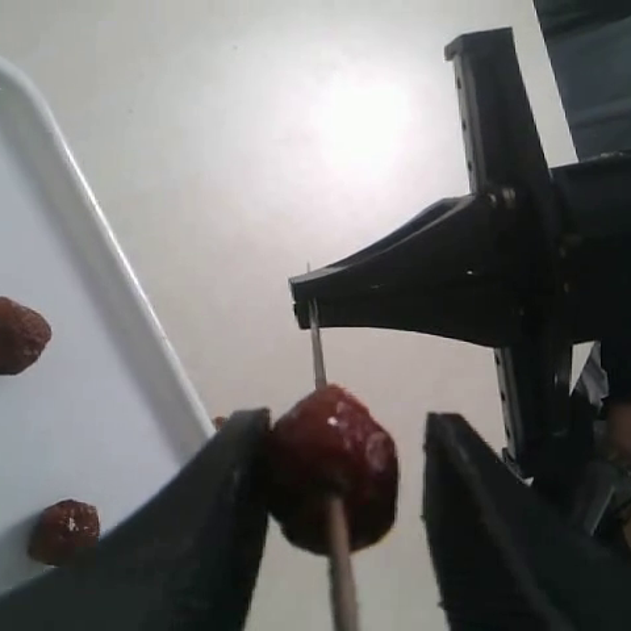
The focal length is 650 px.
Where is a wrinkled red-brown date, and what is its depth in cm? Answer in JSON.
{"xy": [329, 447], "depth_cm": 10.7}
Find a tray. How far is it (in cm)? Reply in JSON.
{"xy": [104, 420], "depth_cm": 29.5}
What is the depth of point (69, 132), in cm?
30.0
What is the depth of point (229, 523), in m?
0.094
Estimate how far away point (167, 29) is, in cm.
35.1
